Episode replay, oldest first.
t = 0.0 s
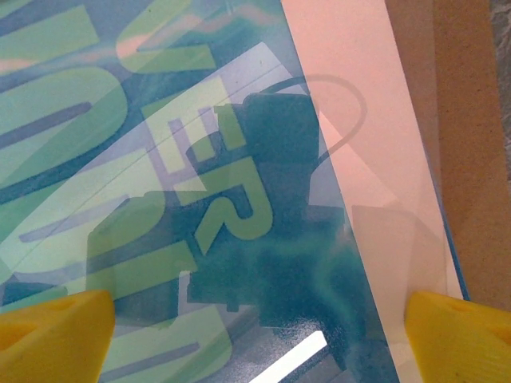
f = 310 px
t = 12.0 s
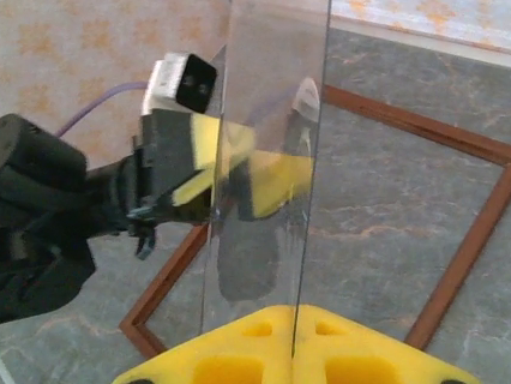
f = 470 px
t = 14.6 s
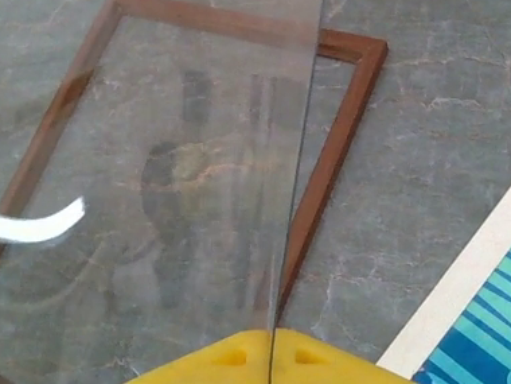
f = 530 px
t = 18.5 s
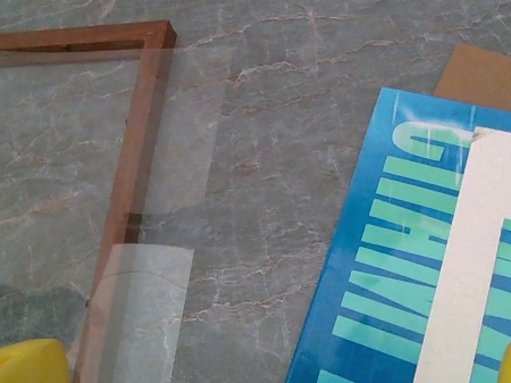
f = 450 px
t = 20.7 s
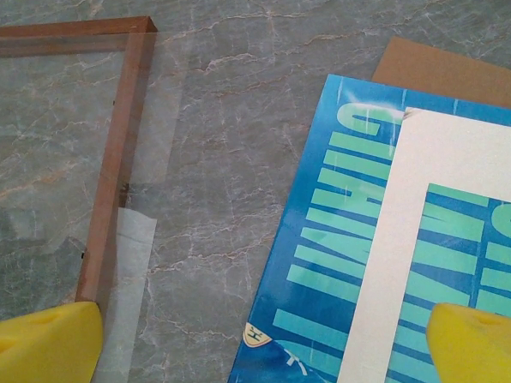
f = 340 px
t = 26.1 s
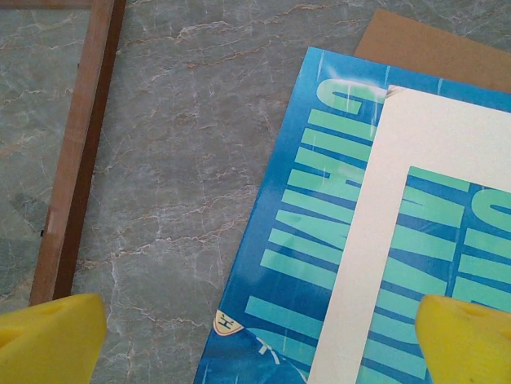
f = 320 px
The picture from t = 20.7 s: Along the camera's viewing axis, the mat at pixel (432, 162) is 215 mm out.
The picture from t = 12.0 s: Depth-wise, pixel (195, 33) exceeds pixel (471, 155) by 364 mm.
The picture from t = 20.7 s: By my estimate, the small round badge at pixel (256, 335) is 207 mm from the camera.
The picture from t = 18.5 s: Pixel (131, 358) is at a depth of 257 mm.
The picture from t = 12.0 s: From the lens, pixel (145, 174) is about 309 mm away.
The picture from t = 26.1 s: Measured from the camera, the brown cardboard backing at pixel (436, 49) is 209 mm away.
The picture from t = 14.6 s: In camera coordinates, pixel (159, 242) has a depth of 493 mm.
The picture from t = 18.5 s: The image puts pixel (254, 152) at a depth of 282 mm.
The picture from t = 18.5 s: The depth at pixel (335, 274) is 241 mm.
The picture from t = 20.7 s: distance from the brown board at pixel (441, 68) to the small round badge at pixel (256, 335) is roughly 221 mm
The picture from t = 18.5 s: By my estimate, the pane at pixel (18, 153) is 330 mm from the camera.
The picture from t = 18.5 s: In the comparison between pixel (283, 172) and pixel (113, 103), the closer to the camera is pixel (283, 172).
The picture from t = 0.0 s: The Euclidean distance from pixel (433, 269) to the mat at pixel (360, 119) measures 50 mm.
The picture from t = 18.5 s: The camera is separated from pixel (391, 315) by 227 mm.
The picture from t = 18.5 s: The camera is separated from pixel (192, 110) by 305 mm.
